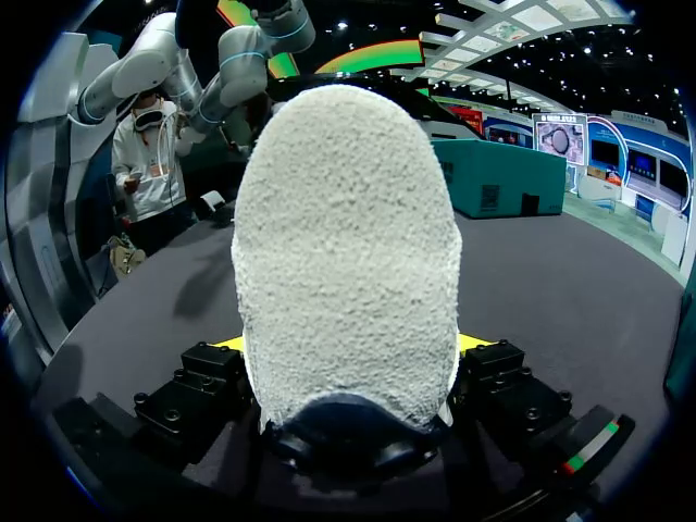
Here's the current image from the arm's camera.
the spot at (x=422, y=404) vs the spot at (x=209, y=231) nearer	the spot at (x=422, y=404)
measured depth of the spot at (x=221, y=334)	15 cm
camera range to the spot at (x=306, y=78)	199 cm
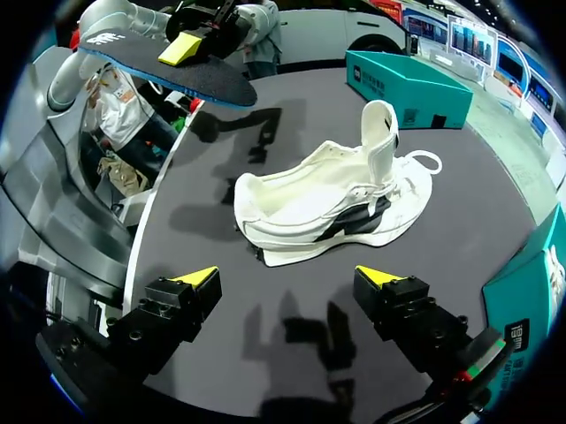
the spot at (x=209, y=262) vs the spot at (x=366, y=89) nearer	the spot at (x=209, y=262)
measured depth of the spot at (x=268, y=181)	21 cm
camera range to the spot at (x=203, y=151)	45 cm
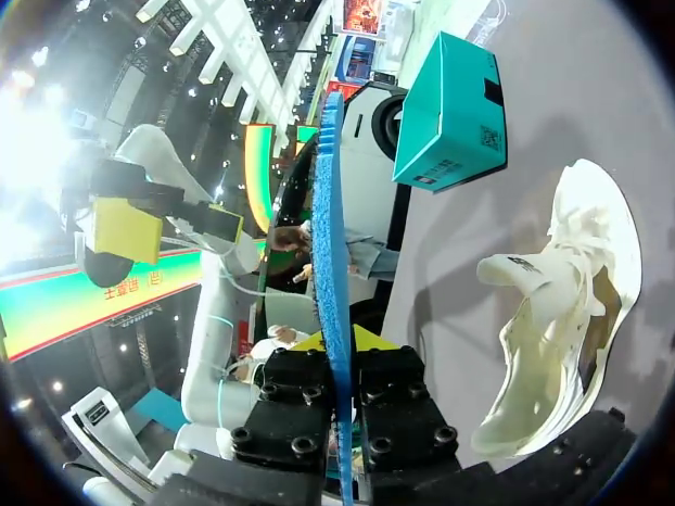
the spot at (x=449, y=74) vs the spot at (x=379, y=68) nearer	the spot at (x=449, y=74)
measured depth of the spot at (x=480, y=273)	13 cm
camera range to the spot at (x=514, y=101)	25 cm
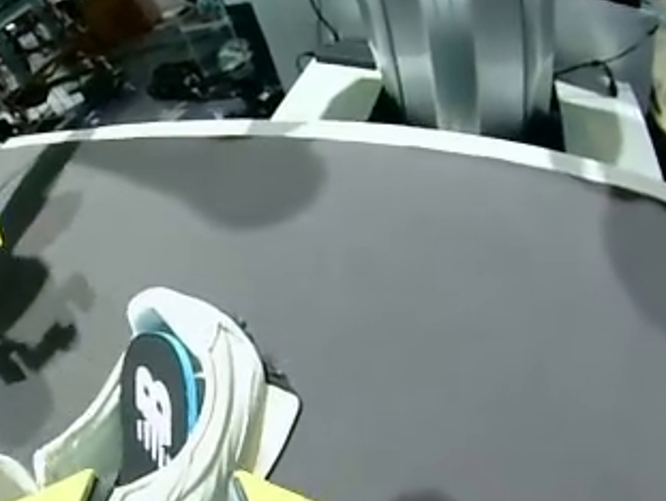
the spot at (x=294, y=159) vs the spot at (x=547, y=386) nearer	the spot at (x=547, y=386)
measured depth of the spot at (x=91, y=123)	246 cm
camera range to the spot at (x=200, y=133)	56 cm
